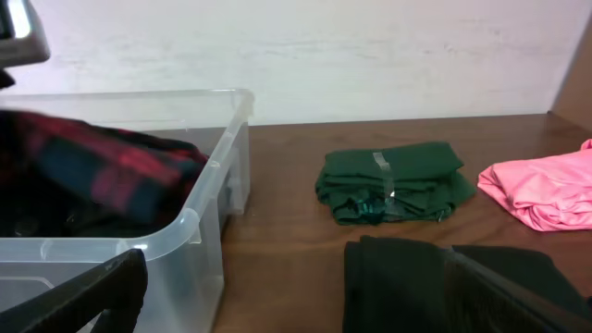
[request] closer to camera: the green garment or the dark cloth near (x=395, y=278)? Tell me briefly.
[reply] The dark cloth is closer.
[request] How far does the green garment extend at its longest? Roughly is fine. Tell me briefly.
[reply] 8 inches, roughly.
